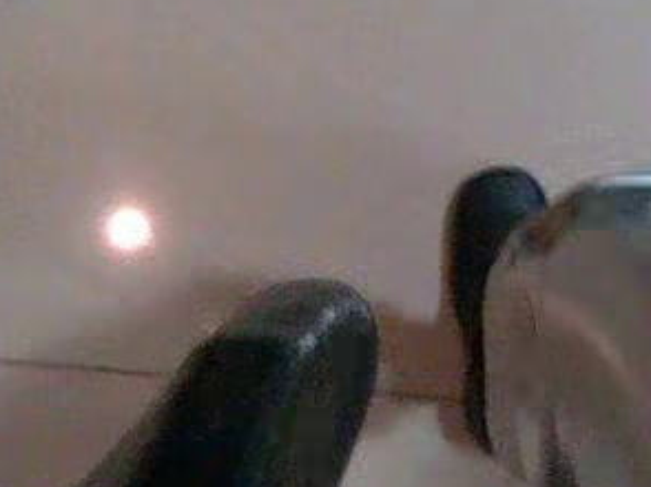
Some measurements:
Does the camera see the point at (353, 353) from a shorter distance than the point at (342, 114)?
a. Yes b. No
Answer: a
How far is the point at (342, 114) to the point at (353, 353)?
a. 90.9 centimeters b. 49.3 centimeters c. 26.8 centimeters
Answer: b
what depth is the point at (481, 67) at
a. 80.9 centimeters b. 113.8 centimeters c. 160.1 centimeters d. 57.5 centimeters
Answer: d
From this vantage point, how far off is the point at (448, 175)?
a. 92.2 centimeters b. 58.4 centimeters
Answer: b
